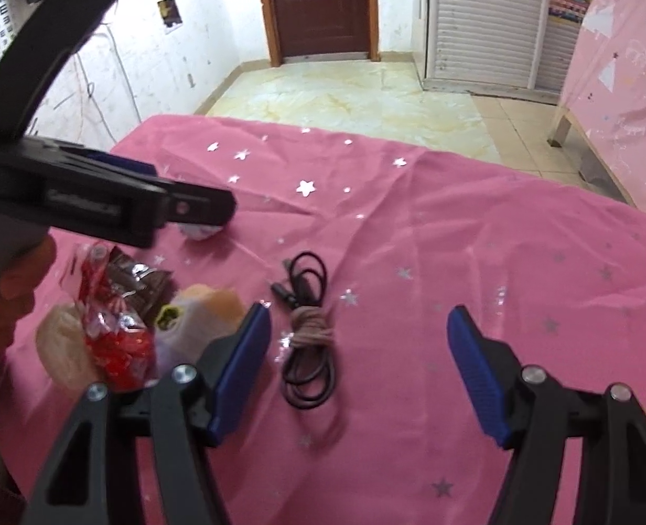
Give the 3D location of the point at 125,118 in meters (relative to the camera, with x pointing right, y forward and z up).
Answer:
(-0.979, 1.234, 0.654)

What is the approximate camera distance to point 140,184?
10.1cm

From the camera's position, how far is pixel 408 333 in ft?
0.507

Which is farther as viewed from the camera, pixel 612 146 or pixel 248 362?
pixel 612 146

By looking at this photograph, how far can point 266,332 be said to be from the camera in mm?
106

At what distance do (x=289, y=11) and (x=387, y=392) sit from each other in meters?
2.763

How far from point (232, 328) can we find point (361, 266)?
7.9 cm

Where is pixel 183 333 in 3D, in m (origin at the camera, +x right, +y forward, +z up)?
(-0.064, 0.135, -0.033)

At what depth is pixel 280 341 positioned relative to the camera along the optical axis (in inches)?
6.33

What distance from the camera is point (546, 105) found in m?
1.623

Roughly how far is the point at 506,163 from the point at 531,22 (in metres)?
1.036

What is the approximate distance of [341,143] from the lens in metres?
0.252

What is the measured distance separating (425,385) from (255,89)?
2.419 m

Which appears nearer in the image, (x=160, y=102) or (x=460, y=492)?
(x=460, y=492)

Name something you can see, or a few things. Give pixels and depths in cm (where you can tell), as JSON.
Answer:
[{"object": "coiled black cable", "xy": [308, 336]}, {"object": "paper ball", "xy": [200, 231]}, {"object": "red wrapper", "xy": [116, 342], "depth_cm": 12.3}]

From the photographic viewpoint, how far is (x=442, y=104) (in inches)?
66.27

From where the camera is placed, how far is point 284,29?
211.6 cm

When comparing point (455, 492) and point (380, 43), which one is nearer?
point (455, 492)
